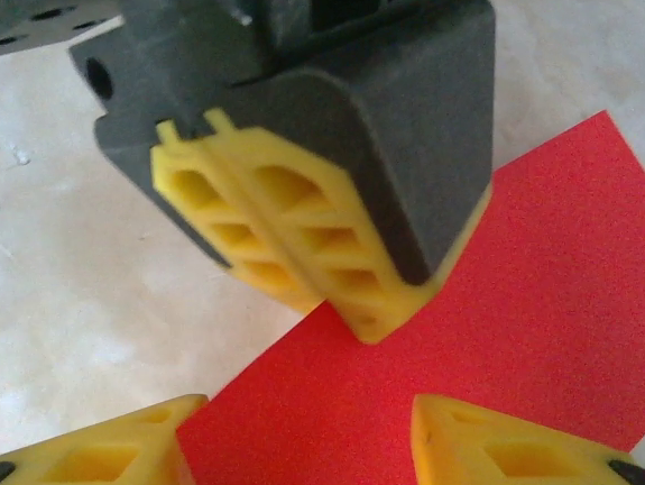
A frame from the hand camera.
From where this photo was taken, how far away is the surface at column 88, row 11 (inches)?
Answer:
2.5 in.
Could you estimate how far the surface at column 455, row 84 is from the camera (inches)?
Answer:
2.5 in.
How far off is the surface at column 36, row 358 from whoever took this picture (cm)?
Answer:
11.8 cm.
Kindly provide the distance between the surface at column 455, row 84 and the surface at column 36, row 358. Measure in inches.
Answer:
4.9 in.
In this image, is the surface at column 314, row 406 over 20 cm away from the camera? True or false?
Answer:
False.
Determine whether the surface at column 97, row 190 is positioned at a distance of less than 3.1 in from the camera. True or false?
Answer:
False.
